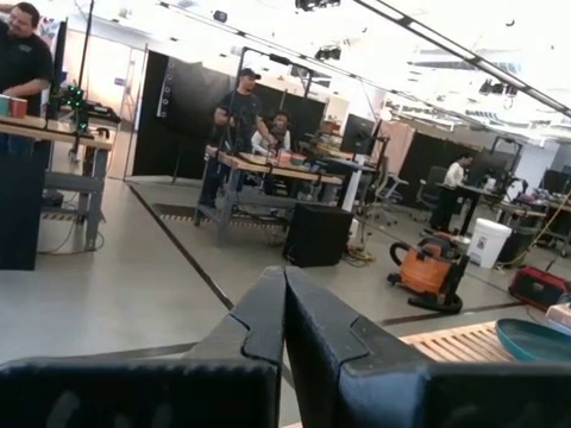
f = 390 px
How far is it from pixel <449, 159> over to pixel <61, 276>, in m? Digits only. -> 5.13
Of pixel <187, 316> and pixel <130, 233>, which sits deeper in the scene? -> pixel <130, 233>
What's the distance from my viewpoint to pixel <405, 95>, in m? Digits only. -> 5.56
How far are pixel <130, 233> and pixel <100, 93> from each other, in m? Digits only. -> 2.68
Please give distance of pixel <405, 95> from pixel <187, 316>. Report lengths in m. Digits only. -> 4.54
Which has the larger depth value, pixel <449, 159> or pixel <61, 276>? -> pixel <449, 159>
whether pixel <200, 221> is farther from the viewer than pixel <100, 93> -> No
